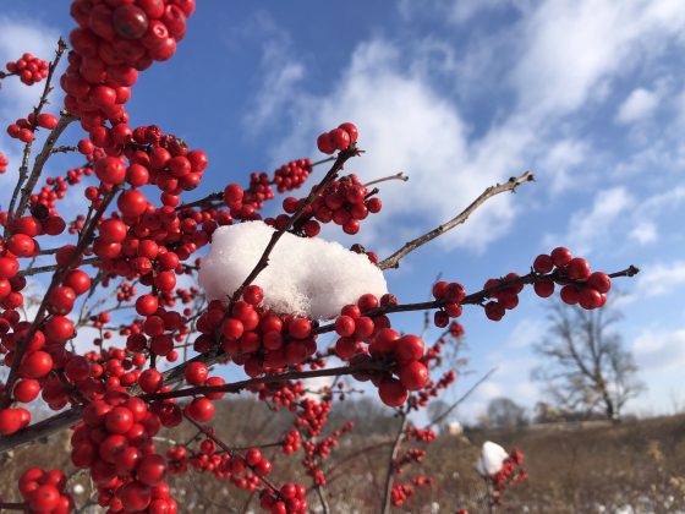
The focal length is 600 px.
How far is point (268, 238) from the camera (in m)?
0.209
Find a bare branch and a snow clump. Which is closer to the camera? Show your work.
Bare branch: at (454, 220), depth ≈ 24.8 cm
Snow clump: at (288, 271), depth ≈ 20.1 cm
Comparison: 20.1 < 24.8
Closer: snow clump
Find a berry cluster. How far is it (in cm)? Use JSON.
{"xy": [546, 282], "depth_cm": 18.8}
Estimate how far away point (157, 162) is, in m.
0.179
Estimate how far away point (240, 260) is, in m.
0.195
